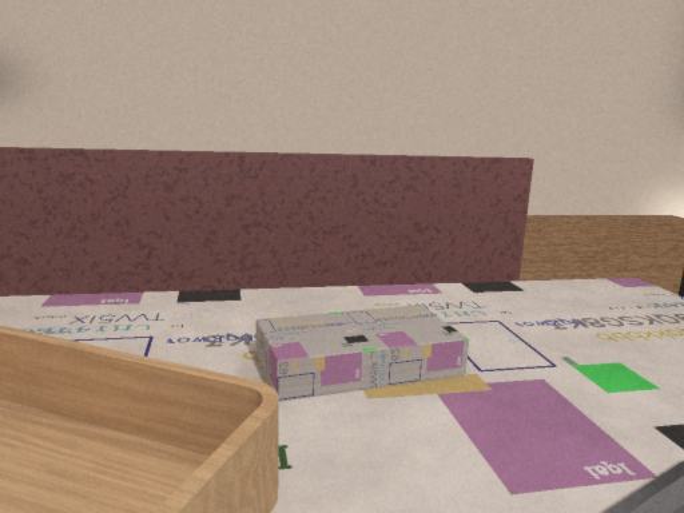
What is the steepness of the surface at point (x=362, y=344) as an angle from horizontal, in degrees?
1

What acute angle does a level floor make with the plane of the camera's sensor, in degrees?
75

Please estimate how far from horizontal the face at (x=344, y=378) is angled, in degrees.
90

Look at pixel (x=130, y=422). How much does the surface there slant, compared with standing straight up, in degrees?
0

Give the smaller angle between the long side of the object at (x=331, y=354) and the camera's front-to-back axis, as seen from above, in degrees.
70

